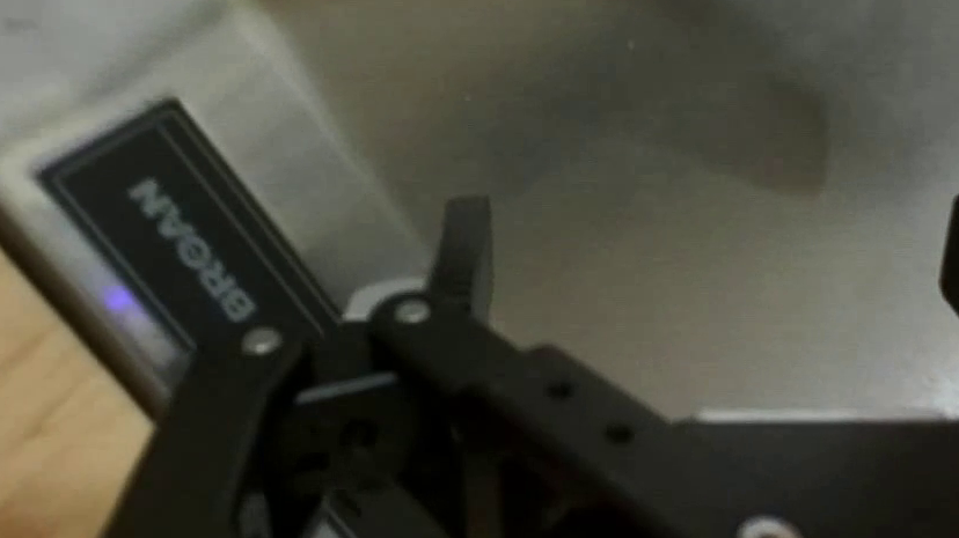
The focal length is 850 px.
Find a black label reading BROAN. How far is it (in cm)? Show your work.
Location: (190, 222)
Opposite edges: (131, 290), (251, 197)
Size in pixels = √((251 − 131)² + (290 − 197)²) = 152 px
Real size ≈ 2.8 cm
Distance = focal length × real size / size in pixels = 850 × 2.8 / 152 = 15.7 cm
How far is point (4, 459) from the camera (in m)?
0.118
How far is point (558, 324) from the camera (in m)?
0.195
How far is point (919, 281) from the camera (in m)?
0.187
